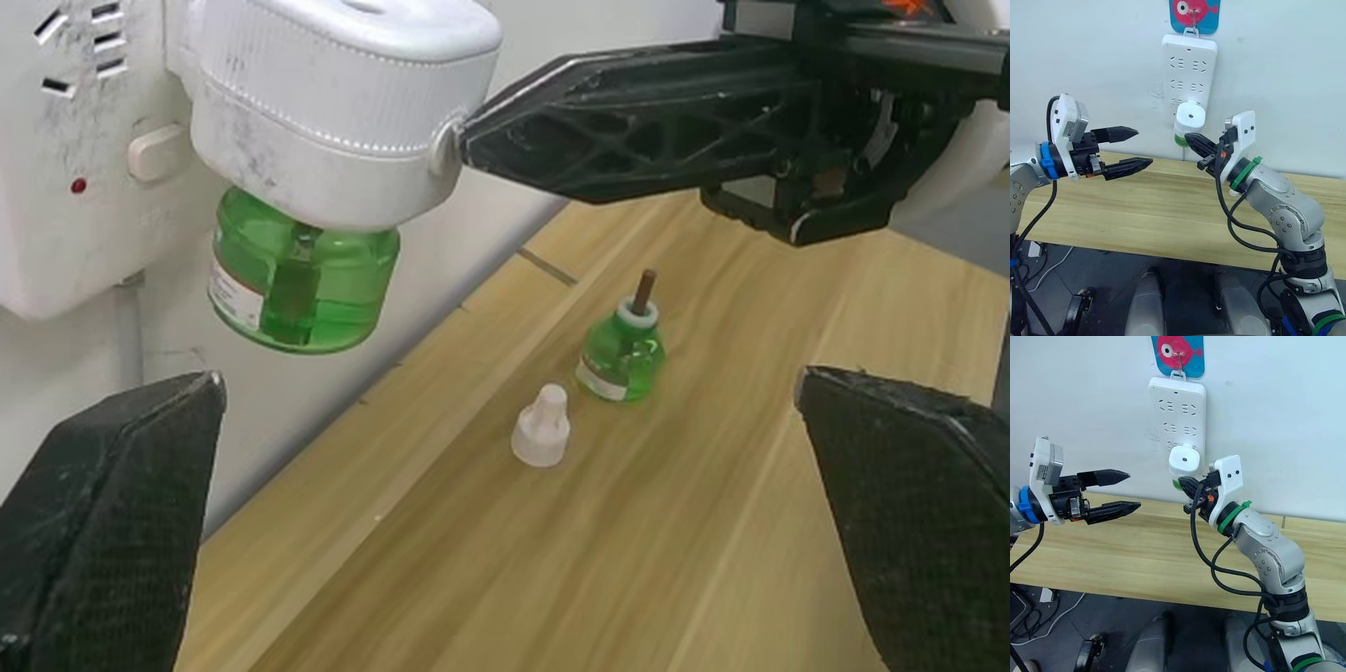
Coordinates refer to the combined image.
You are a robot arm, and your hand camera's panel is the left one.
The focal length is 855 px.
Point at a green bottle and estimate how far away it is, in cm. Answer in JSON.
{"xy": [304, 266], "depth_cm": 18.0}
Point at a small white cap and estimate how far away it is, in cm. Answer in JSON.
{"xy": [540, 428], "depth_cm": 40.8}
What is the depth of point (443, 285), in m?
0.489
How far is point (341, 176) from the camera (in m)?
0.159
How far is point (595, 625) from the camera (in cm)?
35.9
